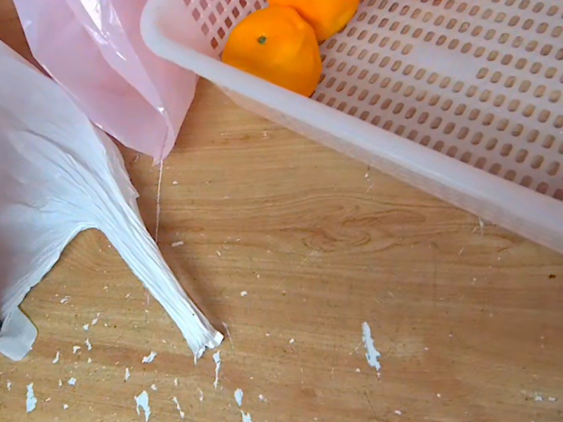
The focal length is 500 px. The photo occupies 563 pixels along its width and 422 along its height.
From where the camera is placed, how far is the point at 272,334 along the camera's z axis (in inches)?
13.51

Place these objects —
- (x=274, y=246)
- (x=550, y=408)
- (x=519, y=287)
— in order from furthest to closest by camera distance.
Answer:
1. (x=274, y=246)
2. (x=519, y=287)
3. (x=550, y=408)

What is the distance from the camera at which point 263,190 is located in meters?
0.391

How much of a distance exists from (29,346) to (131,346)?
0.306 feet

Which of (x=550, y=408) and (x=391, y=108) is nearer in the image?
(x=550, y=408)

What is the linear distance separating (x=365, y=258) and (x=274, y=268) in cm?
6.4

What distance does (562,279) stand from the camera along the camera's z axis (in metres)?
0.326

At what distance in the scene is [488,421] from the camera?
0.987ft

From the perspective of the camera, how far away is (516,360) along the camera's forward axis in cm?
31.2

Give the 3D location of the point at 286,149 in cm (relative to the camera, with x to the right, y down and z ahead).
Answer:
(0.1, -4.6, 40.3)

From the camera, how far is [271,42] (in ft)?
1.229

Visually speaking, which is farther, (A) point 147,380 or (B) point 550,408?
(A) point 147,380

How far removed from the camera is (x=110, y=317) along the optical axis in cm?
37.2

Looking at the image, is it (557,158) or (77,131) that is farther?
(77,131)

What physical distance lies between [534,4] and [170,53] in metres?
0.274

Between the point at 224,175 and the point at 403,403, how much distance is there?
7.98 inches

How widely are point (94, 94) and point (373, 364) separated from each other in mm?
271

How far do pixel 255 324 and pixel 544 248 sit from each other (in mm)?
186

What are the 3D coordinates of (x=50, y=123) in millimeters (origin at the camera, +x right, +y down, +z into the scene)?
(-200, -70, 401)

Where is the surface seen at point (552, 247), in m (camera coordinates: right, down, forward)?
(0.159, 0.021, 0.328)

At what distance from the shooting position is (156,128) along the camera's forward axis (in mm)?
384

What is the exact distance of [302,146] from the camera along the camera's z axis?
0.401 m

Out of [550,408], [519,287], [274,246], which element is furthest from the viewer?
[274,246]
